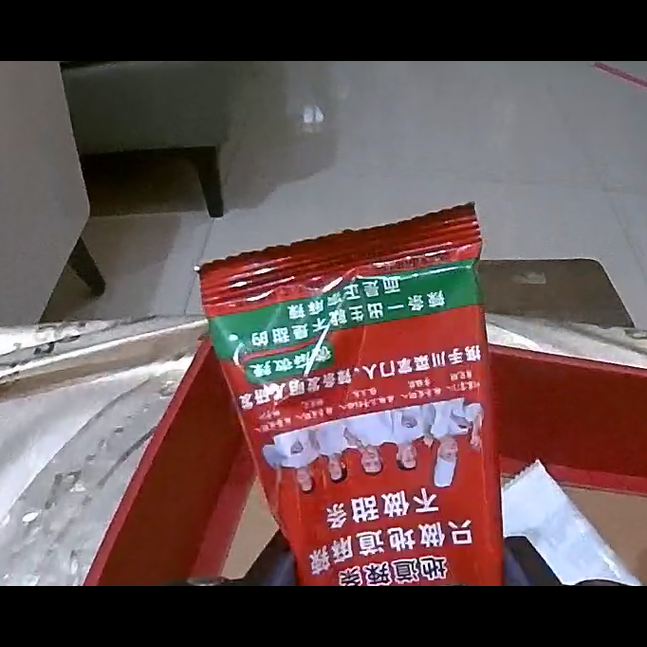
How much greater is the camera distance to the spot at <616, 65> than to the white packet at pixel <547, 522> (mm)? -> 1198
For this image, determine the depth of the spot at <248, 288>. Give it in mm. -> 147
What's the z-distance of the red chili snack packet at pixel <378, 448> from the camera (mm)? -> 138
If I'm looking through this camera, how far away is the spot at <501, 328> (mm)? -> 377
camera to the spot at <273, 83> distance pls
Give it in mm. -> 1334
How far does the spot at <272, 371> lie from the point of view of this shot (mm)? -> 143
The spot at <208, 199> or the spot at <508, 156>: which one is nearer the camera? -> spot at <208, 199>
